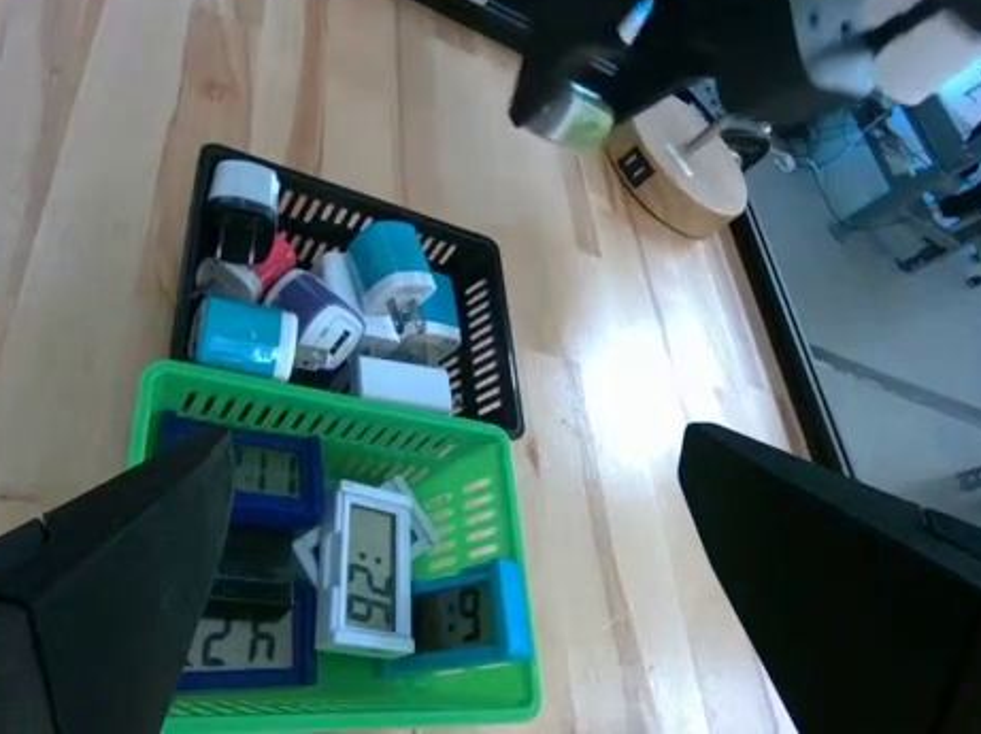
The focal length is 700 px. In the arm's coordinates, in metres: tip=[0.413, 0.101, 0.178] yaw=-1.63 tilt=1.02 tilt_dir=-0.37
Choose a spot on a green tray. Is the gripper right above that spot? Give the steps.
Green tray: pixel (469, 492)
Spot straight below the gripper: (216, 652)
Offset right in the image: about 0.095 m
Offset up in the image: about 0.070 m
Image right, in the arm's axes = (cos(yaw), sin(yaw)) = (cos(-1.63), sin(-1.63)) = (-0.059, -0.998)
Image up, in the arm's axes = (-sin(yaw), cos(yaw)) = (0.998, -0.059)
Move = offset right * image right + offset up * image up = 0.095 * (-0.059, -0.998) + 0.070 * (0.998, -0.059) = (0.064, -0.099) m
New position = tip + move = (0.413, 0.101) + (0.064, -0.099) = (0.477, 0.002) m
Distance to move = sqrt(0.064^2 + (-0.099)^2) = 0.118 m
Lined up (within 0.02 m)? 0.118 >= 0.02, so no
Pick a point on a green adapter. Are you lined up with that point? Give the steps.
Green adapter: pixel (584, 113)
Spot straight below the gripper: (216, 652)
Offset right in the image: about 0.118 m
Offset up in the image: about 0.236 m
Image right, in the arm's axes = (cos(yaw), sin(yaw)) = (cos(-1.63), sin(-1.63)) = (-0.059, -0.998)
Image up, in the arm's axes = (-sin(yaw), cos(yaw)) = (0.998, -0.059)
Move = offset right * image right + offset up * image up = 0.118 * (-0.059, -0.998) + 0.236 * (0.998, -0.059) = (0.229, -0.132) m
New position = tip + move = (0.413, 0.101) + (0.229, -0.132) = (0.642, -0.031) m
Distance to move = sqrt(0.229^2 + (-0.132)^2) = 0.264 m
Lined up (within 0.02 m)? 0.264 >= 0.02, so no
